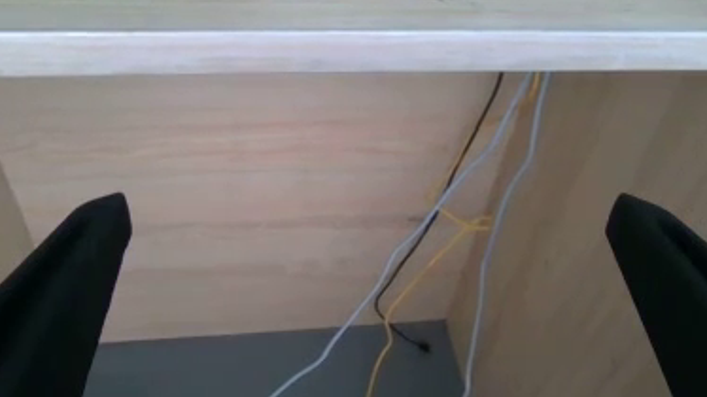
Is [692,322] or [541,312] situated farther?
[541,312]

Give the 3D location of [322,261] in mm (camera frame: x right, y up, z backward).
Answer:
(-58, -115, -1089)

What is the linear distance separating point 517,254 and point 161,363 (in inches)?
26.75

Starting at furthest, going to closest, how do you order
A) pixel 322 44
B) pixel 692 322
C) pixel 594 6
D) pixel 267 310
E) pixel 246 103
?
1. pixel 267 310
2. pixel 246 103
3. pixel 594 6
4. pixel 322 44
5. pixel 692 322

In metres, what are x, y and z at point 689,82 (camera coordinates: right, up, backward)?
(0.307, 0.105, -0.591)

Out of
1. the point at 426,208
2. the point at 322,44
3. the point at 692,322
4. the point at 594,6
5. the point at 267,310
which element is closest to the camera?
the point at 692,322

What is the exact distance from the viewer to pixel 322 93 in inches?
33.20

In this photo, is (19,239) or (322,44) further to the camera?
(19,239)

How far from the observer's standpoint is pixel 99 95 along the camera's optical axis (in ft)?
2.592

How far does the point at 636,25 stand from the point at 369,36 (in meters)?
0.108

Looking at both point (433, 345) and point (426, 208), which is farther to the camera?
point (433, 345)

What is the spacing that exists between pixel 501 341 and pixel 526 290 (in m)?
0.134

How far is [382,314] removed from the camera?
1218 mm

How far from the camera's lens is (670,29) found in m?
0.255

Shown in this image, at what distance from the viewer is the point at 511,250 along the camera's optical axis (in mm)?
948

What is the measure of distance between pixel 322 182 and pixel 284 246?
155 millimetres

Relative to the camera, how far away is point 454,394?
45.45 inches

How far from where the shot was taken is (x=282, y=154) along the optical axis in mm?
905

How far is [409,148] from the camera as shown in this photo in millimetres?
934

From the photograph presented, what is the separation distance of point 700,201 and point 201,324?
2.881 feet

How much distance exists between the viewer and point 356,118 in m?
0.879

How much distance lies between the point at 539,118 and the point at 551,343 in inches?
11.98

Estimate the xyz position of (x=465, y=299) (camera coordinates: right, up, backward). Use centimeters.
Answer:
(20.2, -18.8, -113.5)
